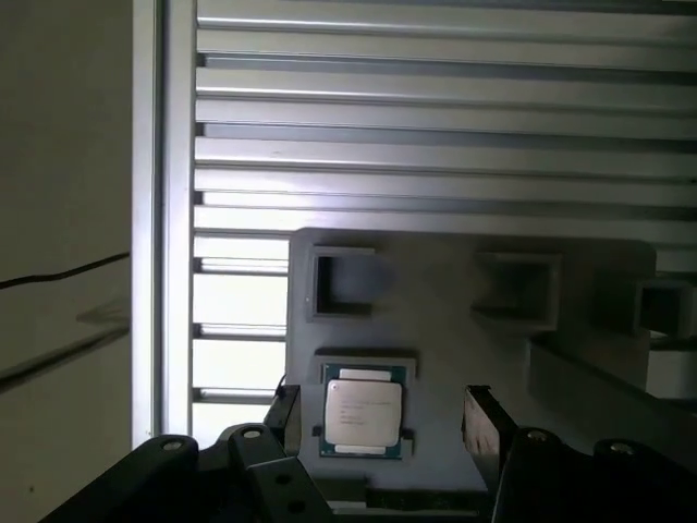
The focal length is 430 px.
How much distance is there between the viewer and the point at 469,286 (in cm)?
25.2

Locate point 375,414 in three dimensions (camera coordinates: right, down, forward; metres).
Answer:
(0.014, 0.083, 0.240)

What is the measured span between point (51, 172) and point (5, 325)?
0.404m

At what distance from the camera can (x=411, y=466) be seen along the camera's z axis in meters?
0.258

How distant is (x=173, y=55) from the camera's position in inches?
9.78

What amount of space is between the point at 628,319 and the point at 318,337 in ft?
0.544

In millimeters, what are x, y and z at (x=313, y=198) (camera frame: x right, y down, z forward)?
(-22, -40, 254)

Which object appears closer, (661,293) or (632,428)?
(632,428)

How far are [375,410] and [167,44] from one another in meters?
0.243

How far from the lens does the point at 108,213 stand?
1056 mm

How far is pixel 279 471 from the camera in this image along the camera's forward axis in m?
0.088

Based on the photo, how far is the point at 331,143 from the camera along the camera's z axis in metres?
0.252

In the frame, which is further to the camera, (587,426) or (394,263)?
(394,263)

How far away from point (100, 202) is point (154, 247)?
954 millimetres

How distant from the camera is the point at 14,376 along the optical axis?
1084mm

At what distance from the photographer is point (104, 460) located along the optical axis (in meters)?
1.101

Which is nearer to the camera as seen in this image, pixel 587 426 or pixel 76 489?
pixel 587 426

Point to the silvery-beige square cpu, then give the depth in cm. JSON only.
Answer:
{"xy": [364, 408], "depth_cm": 24.0}
